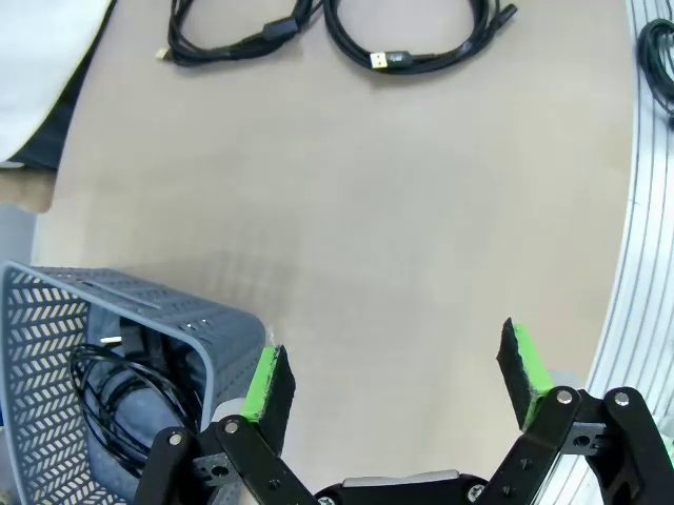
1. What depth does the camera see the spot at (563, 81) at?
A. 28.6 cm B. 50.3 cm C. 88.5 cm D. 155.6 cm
A. 28.6 cm
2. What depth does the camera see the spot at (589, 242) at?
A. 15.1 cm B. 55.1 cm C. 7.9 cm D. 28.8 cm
D. 28.8 cm
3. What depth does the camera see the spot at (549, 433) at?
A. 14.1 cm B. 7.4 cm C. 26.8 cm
B. 7.4 cm
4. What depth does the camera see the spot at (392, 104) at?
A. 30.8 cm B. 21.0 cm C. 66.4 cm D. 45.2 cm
A. 30.8 cm
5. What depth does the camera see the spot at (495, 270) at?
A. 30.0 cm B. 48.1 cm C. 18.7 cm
A. 30.0 cm
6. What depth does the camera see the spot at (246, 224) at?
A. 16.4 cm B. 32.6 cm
B. 32.6 cm
